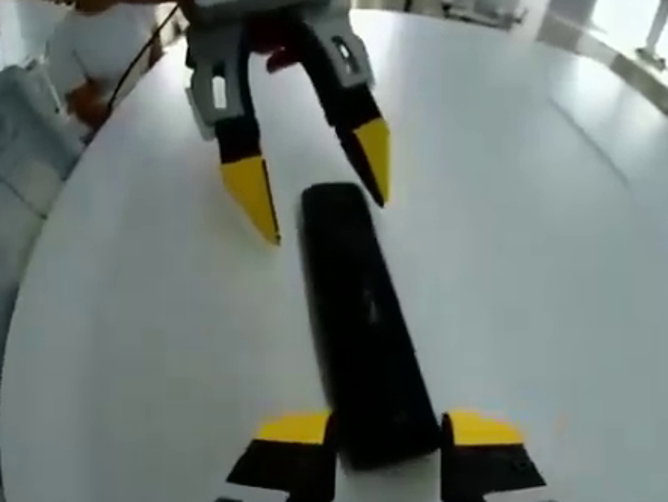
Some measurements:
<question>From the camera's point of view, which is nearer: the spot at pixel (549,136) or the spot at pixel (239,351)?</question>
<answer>the spot at pixel (239,351)</answer>
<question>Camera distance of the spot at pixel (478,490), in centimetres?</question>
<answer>5.4 centimetres</answer>
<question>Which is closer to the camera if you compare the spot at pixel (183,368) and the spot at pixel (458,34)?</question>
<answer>the spot at pixel (183,368)</answer>
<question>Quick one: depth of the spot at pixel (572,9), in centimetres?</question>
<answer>181.6 centimetres</answer>
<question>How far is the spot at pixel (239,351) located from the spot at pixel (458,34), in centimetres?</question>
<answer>67.4 centimetres</answer>
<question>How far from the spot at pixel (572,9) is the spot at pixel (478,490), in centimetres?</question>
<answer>376.7 centimetres</answer>
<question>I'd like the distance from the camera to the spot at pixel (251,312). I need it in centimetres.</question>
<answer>15.7 centimetres</answer>
